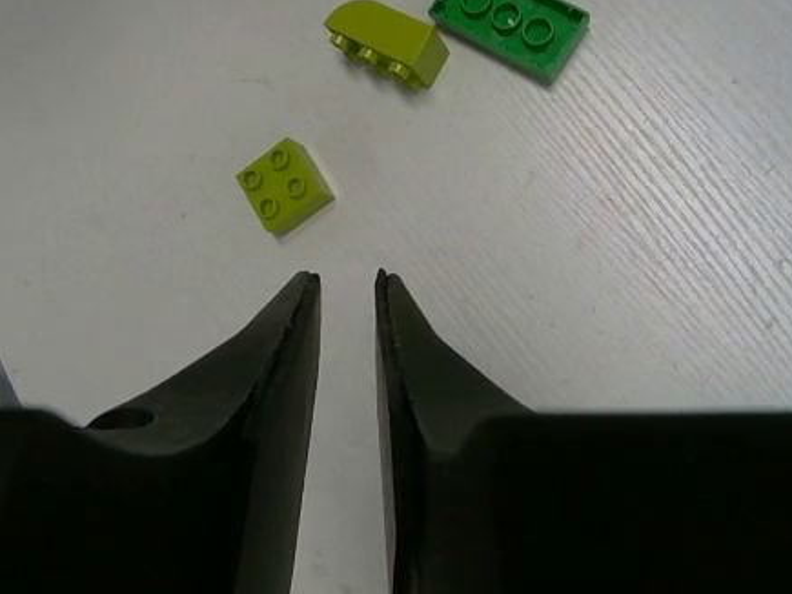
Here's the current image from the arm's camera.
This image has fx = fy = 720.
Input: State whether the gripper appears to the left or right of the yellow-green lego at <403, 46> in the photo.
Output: Left
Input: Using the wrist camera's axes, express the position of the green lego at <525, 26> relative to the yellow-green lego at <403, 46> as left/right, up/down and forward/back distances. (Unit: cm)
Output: 5.3 cm right, 1.0 cm up, 0.6 cm forward
